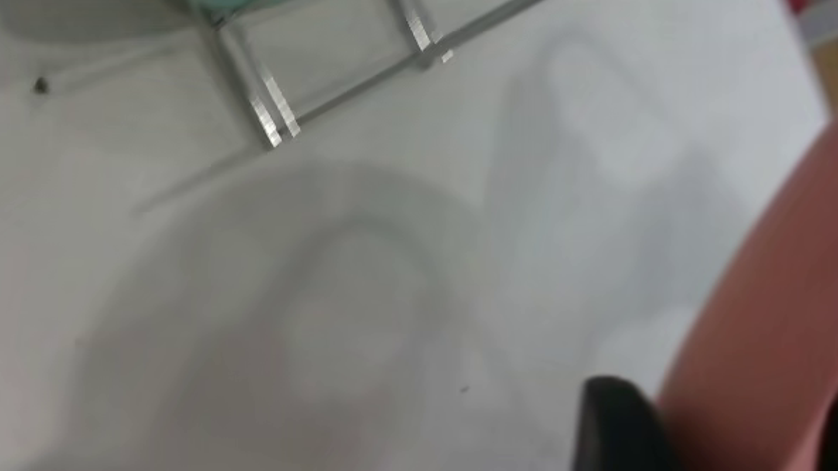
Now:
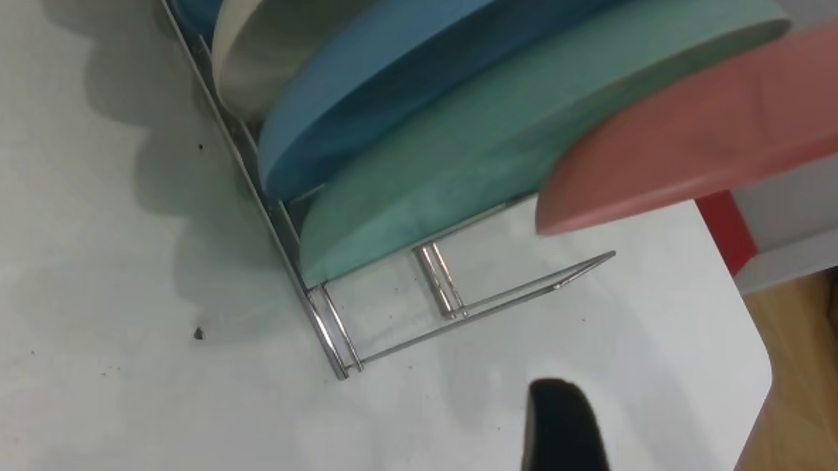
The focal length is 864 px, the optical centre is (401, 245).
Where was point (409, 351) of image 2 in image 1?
[370, 109]
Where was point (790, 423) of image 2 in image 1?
out of view
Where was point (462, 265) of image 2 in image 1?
out of view
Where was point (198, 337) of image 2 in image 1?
[40, 90]
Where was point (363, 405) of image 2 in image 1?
[304, 179]
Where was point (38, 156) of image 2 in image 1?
out of view
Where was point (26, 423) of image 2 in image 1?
out of view
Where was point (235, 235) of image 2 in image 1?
out of view
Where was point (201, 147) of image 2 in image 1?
out of view
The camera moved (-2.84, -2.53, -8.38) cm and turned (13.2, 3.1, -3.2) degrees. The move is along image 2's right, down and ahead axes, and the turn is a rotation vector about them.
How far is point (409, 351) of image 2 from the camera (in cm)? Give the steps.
Same point in image 1: (370, 109)
Lens distortion: small
Corrected for the turn = (370, 109) rotated by (-13.2, -3.1, 3.2) degrees = (325, 306)
Disparity in x = 325 - 409 = -84 px
Pixels from centre = 325 - 401 = -76 px
Depth = (focal length · move right - pixels from centre · move ahead) / disparity = (864 · (-2.84) - (-76) · (-8.38)) / (-84) = (-2453.76 - 636.88) / (-84) = -3090.64 / (-84) = 36.8 cm
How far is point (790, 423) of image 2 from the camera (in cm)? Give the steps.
Same point in image 1: out of view, so can't triangulate
Depth by eye ≈ 230.0 cm
